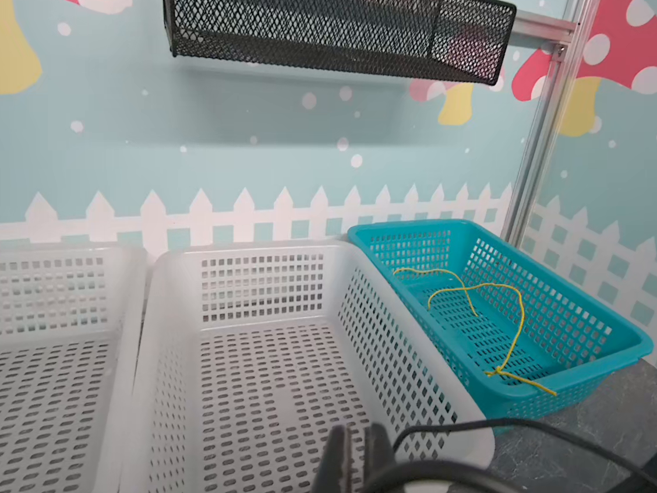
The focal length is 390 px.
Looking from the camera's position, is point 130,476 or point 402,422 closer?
point 130,476

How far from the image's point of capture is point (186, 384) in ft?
1.418

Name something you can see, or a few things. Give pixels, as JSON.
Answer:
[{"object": "yellow cable", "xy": [522, 314]}]

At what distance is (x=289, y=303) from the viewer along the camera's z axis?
56.5cm

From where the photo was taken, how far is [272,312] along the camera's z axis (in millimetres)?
558

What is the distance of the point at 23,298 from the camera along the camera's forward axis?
472 mm

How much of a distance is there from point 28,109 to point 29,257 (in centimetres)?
15.5

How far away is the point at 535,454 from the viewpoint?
422 millimetres

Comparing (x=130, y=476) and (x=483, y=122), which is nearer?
(x=130, y=476)

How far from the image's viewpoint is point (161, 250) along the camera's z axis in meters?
0.564

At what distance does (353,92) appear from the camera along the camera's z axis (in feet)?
1.924

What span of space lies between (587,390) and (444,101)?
1.503 feet

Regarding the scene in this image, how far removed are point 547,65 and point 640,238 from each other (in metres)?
0.343

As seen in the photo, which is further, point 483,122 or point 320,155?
point 483,122

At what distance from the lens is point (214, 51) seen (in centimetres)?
33.2

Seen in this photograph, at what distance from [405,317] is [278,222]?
27.4cm

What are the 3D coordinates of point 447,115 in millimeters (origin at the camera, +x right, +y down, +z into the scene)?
(212, -217, 671)

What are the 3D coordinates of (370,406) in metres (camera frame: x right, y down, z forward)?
(0.050, 0.170, 0.452)
